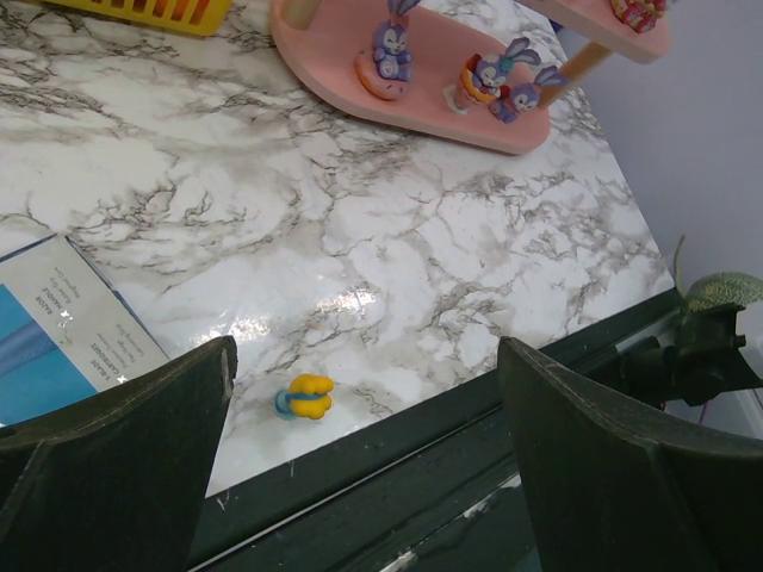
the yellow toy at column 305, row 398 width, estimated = 1 inch
